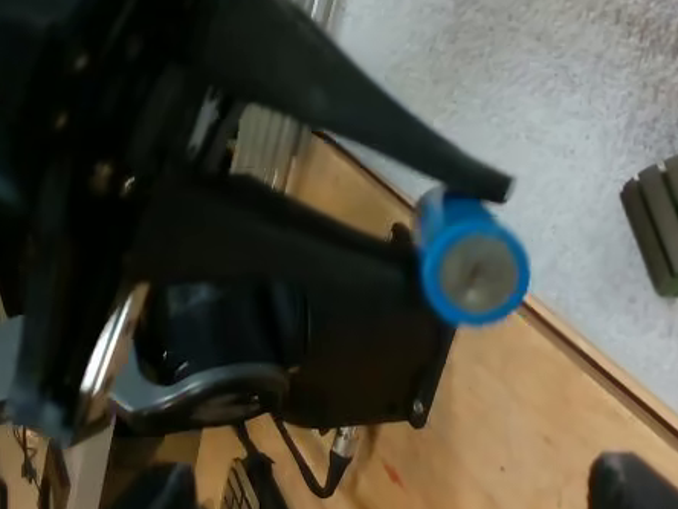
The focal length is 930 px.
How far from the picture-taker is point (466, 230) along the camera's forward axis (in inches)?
6.74

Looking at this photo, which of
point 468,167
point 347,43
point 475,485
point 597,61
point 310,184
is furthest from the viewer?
point 310,184

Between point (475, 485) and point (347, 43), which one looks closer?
point (475, 485)

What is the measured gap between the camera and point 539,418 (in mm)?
434

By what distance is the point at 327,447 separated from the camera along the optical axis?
59.9 centimetres

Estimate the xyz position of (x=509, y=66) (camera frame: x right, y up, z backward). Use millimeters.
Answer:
(84, 93, -459)

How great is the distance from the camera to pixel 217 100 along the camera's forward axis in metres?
0.201

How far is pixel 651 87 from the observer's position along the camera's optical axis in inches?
15.00

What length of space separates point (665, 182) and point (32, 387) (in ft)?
0.738

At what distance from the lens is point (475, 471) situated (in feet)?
1.558

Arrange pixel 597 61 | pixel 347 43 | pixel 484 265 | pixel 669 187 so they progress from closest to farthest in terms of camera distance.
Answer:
pixel 484 265
pixel 669 187
pixel 597 61
pixel 347 43

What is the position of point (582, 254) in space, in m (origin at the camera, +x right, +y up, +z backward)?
(0.108, 0.000, -0.413)

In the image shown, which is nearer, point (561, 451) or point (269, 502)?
point (561, 451)

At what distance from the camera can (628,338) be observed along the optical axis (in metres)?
0.388

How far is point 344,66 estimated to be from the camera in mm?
192

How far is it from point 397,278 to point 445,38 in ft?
1.061

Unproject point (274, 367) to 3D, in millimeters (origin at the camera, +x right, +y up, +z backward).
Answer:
(-31, -55, -448)

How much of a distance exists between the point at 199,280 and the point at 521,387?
27.5 centimetres

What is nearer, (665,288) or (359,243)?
(359,243)

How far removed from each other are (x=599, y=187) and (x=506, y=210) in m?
0.063

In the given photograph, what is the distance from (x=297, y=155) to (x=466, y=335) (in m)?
0.224

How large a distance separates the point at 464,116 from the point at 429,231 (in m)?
0.322

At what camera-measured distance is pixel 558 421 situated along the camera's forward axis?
1.389 ft
